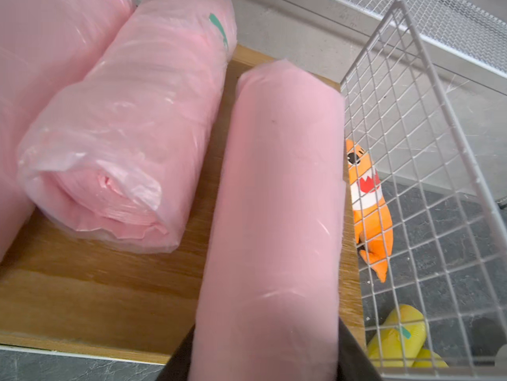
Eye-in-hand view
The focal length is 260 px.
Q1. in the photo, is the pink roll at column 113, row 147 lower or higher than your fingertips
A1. higher

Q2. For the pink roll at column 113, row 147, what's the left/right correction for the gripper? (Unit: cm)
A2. left 4.5 cm

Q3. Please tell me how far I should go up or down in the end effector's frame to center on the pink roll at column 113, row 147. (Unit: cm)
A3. up 6.2 cm

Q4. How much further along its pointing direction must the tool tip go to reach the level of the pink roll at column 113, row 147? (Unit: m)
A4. 0.012 m

